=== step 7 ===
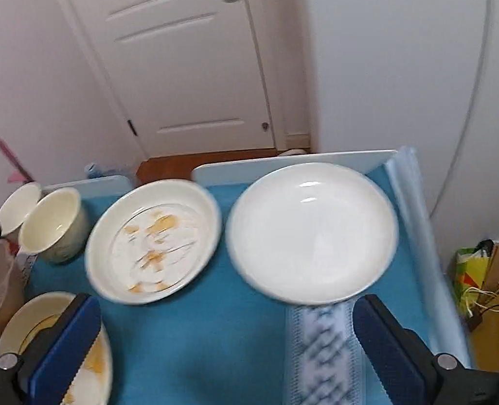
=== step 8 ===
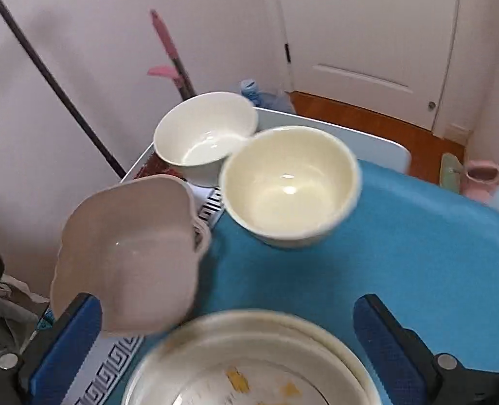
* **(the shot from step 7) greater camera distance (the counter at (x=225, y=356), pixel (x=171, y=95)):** pixel (x=171, y=95)
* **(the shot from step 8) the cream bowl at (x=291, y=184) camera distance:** 29cm
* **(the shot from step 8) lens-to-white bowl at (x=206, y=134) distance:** 34cm
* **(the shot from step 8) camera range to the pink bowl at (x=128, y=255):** 29cm
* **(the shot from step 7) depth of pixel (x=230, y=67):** 118cm
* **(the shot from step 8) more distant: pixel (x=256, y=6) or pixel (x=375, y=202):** pixel (x=256, y=6)
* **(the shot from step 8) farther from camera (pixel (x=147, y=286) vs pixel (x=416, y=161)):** pixel (x=416, y=161)
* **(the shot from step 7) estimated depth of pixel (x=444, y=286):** 24cm
